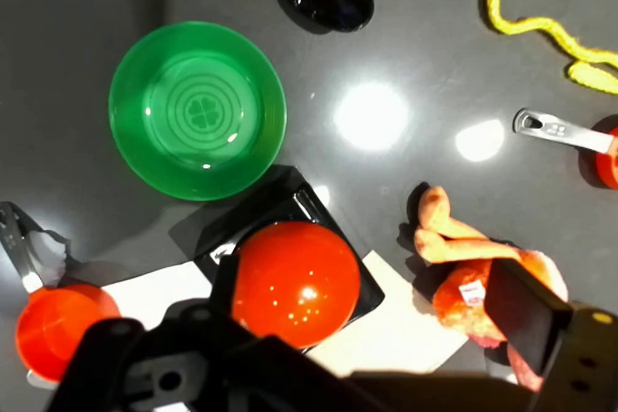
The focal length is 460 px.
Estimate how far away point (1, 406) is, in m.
0.413
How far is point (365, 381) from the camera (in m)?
0.094
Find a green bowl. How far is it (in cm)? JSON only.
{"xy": [198, 112], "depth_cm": 35.2}
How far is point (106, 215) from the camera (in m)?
0.374
